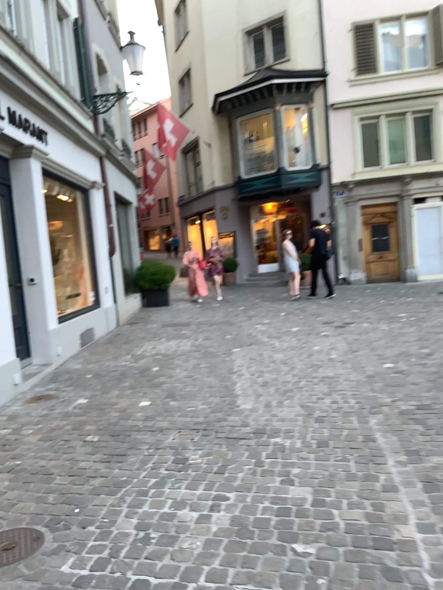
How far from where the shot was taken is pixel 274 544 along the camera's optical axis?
2.20 metres

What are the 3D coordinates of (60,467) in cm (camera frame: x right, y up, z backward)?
(-101, -113, -312)

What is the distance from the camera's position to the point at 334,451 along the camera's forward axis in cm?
311

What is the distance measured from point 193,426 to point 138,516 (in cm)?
121

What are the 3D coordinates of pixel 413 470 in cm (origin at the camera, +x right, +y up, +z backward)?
(109, -103, -282)

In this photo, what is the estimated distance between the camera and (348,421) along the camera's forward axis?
3580mm

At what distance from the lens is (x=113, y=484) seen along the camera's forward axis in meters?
2.86

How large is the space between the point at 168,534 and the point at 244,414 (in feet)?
5.27

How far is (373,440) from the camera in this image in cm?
324

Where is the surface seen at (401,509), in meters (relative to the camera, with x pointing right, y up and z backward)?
(0.89, -1.08, -2.43)

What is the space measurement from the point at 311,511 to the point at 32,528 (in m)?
1.39

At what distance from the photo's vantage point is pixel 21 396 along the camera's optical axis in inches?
187

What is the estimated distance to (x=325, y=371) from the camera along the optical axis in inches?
195

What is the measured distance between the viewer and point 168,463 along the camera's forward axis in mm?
3082

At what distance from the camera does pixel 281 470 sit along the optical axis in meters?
2.90
